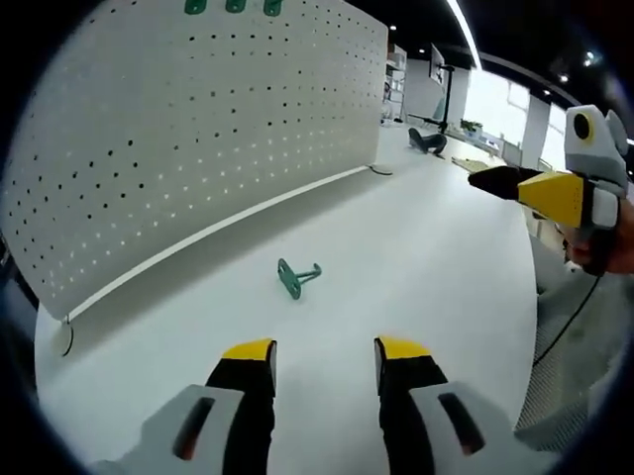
**Question:** How far is the surface at (173, 269) from me, looking through this camera?
**Answer:** 8.1 inches.

**Question:** What's the depth of the surface at (304, 108) in this frame?
**Answer:** 10.5 inches.

**Question:** Determine whether the surface at (461, 369) is located at a distance greater than 3 inches from the camera. Yes or no?
**Answer:** Yes.

**Question:** closer one? the surface at (475, 142) / the surface at (301, 73)
**Answer:** The surface at (301, 73).

**Question:** which one closer to camera, the surface at (303, 327) or the surface at (385, 276)?
**Answer:** The surface at (303, 327).

**Question:** What's the straight distance from the surface at (304, 108) over to the surface at (461, 369)?
**Answer:** 14.7 inches.

**Question:** Determine the distance from the surface at (475, 142) to the surface at (173, 269).
**Answer:** 138.7 inches.

**Question:** Estimate, in the real 3D scene, the distance from the surface at (301, 73) to the surface at (303, 327).
**Answer:** 12.6 inches.

